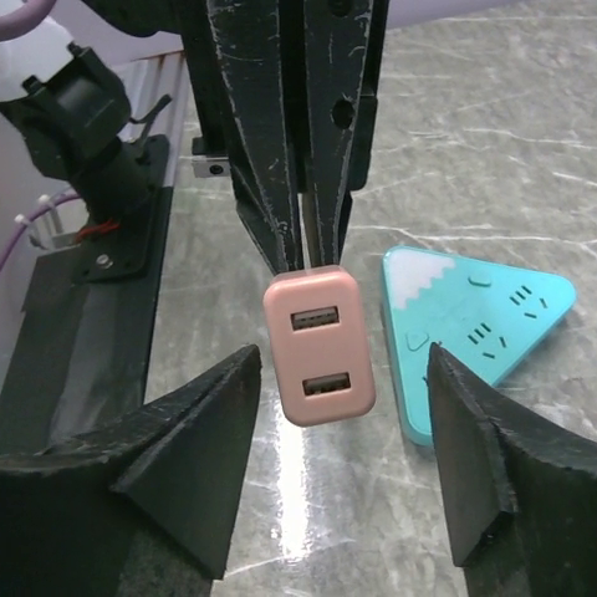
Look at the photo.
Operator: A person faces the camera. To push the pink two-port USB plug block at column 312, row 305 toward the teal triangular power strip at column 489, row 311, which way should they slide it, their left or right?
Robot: left
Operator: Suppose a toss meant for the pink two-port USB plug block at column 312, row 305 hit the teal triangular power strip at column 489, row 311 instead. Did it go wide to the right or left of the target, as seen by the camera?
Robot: right
